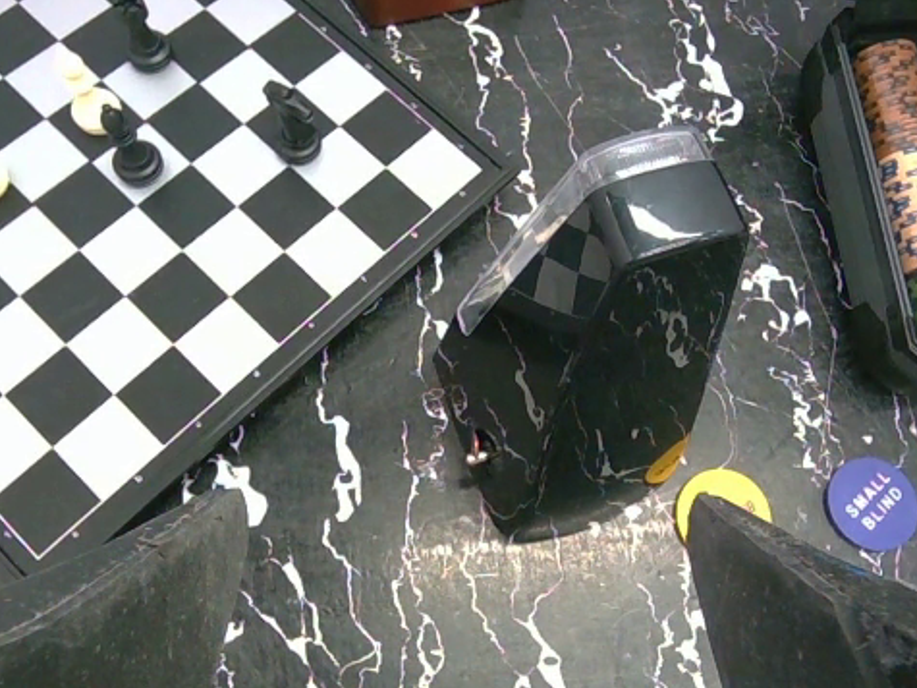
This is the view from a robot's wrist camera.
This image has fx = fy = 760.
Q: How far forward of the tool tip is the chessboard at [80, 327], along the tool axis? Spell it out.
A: Seven inches
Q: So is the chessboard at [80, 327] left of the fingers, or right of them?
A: Left
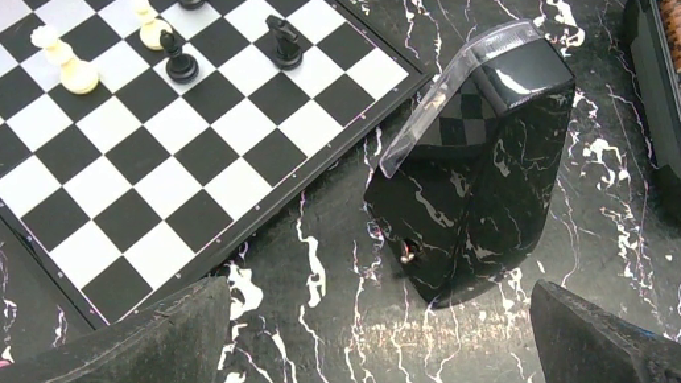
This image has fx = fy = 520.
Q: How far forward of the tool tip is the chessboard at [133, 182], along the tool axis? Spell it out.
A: Seven inches
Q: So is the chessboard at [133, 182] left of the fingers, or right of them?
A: Left
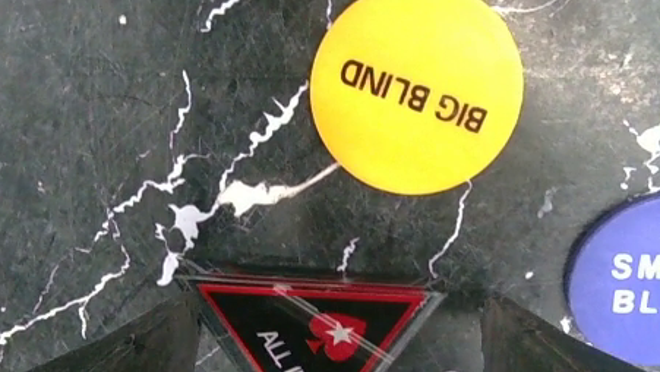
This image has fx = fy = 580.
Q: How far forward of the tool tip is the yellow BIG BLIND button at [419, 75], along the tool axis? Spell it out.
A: One inch
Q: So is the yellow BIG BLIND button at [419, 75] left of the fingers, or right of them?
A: Right
